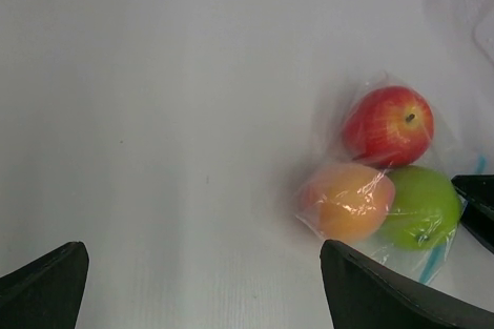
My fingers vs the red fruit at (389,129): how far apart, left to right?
Right 0.173 metres
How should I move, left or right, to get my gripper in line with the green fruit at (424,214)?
Right
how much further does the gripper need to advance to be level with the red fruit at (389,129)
0.215 metres
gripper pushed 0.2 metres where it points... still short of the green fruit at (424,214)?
Nope
